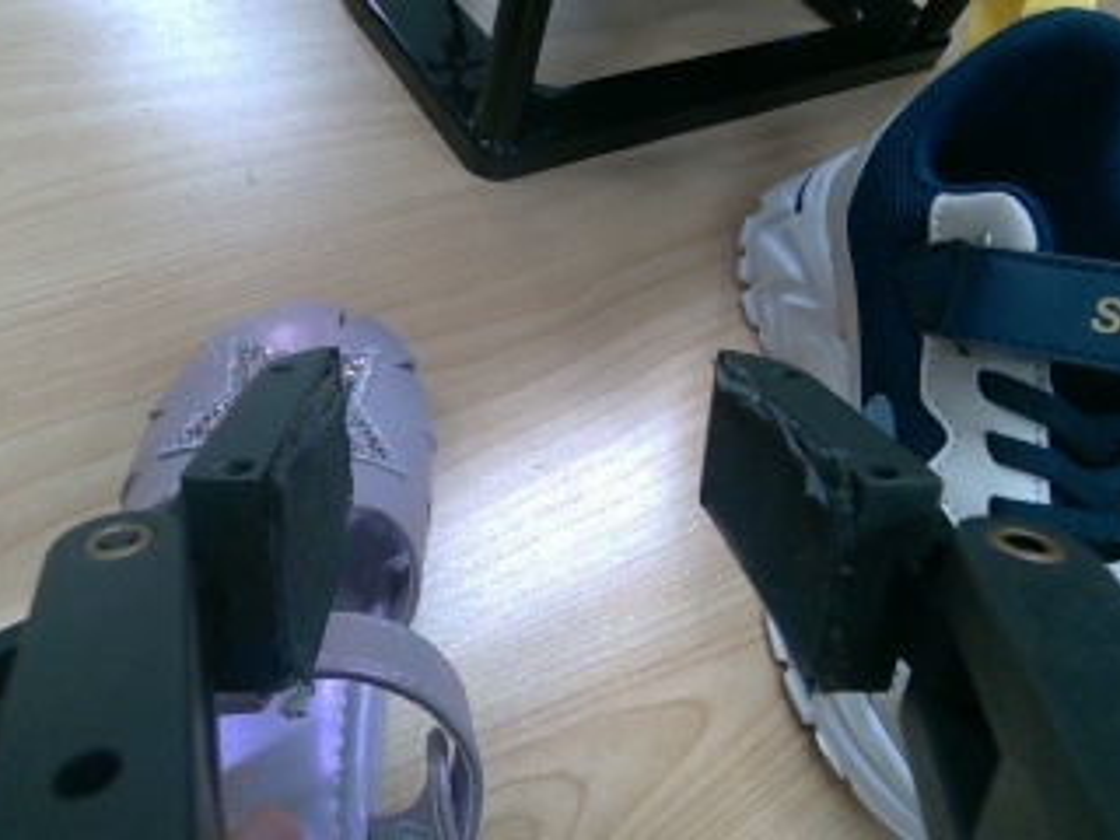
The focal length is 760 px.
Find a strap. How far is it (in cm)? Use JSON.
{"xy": [1114, 316], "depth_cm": 14.8}
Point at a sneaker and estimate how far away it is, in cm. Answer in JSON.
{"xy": [981, 285], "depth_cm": 15.6}
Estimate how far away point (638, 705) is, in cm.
18.4
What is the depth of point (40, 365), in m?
0.206
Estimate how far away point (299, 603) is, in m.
0.084
